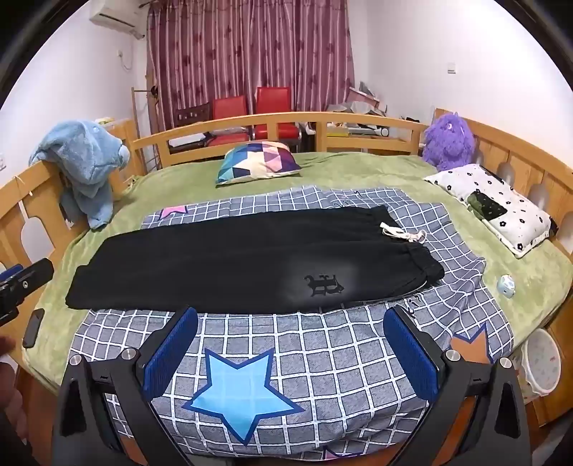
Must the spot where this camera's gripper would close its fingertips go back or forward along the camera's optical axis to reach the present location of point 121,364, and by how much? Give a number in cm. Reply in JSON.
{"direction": "back", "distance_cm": 7.7}

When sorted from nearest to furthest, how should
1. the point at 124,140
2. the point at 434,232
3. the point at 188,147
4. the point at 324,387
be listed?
the point at 324,387, the point at 434,232, the point at 124,140, the point at 188,147

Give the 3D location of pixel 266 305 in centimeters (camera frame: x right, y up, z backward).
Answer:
(-4.2, -10.9, -37.7)

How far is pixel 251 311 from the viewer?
0.373 m

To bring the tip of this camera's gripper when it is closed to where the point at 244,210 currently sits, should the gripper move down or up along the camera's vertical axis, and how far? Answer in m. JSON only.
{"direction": "up", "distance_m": 0.139}

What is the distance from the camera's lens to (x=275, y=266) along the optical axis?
442mm

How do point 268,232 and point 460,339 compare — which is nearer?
point 460,339

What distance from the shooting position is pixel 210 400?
24.3 cm

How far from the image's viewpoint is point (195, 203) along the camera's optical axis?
2.495 ft

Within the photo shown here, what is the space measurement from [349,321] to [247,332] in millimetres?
176

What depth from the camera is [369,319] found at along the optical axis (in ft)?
1.172

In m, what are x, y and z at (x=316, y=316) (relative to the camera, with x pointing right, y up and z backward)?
(0.046, -0.127, -0.369)

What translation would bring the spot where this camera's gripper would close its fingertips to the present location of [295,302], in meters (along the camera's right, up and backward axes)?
(0.008, -0.066, -0.250)

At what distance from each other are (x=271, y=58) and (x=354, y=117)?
1.562 metres

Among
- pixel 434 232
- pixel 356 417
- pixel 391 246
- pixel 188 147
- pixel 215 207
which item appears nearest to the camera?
pixel 356 417

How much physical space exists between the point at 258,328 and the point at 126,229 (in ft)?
2.099

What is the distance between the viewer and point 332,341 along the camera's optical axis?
32.8 centimetres

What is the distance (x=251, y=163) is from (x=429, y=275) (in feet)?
2.571

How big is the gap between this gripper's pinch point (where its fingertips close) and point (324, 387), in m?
0.222

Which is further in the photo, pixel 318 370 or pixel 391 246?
pixel 391 246

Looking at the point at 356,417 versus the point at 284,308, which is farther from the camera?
the point at 284,308

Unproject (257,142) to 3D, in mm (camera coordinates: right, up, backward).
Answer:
(-171, 521, -1045)

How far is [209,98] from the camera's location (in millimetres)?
1928

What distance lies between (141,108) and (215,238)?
2.511 metres

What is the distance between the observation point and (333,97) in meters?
2.147

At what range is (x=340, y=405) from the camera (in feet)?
0.789

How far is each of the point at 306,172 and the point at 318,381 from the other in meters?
0.855
